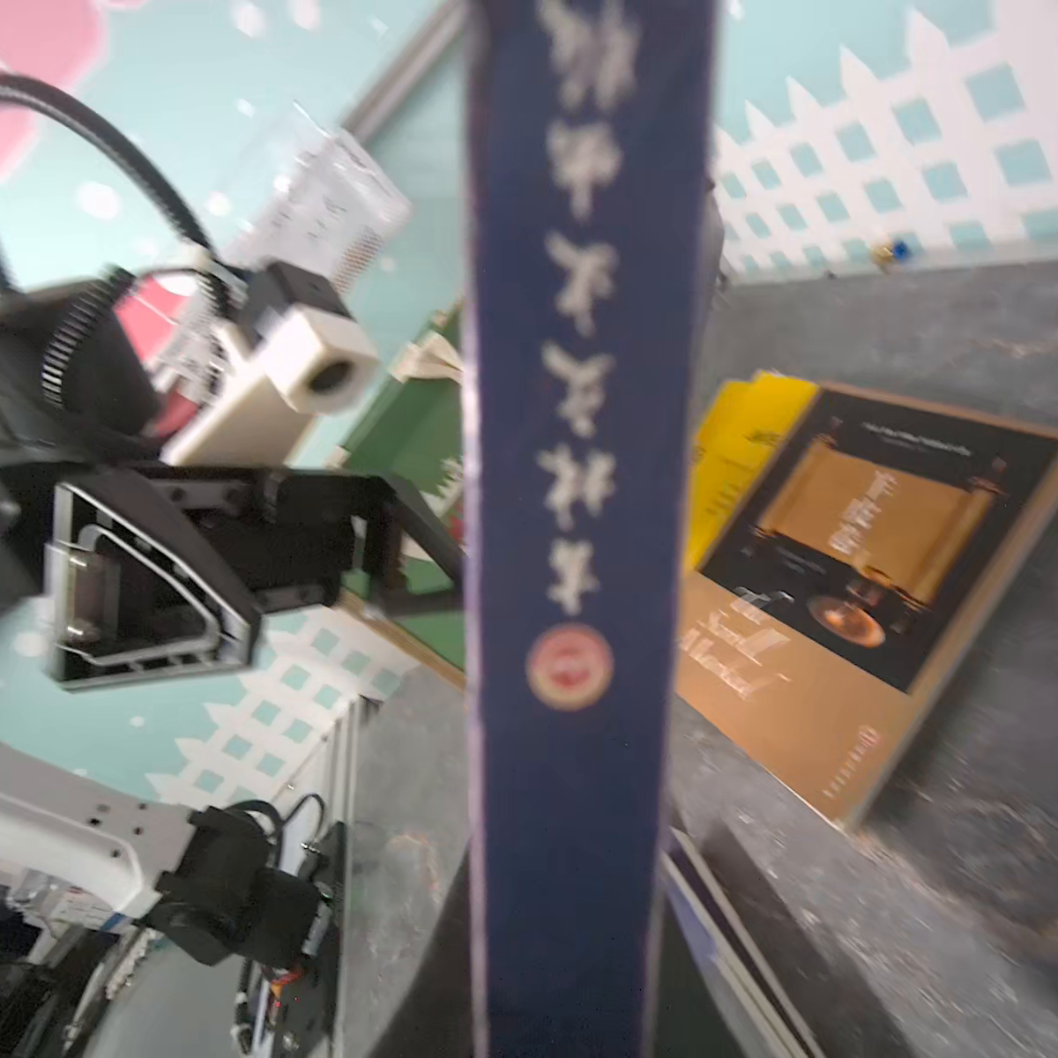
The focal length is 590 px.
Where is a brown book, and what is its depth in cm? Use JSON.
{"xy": [867, 556], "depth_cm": 31.5}
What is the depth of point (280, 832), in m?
0.709
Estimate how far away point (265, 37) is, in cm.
61.5
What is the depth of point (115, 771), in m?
0.760
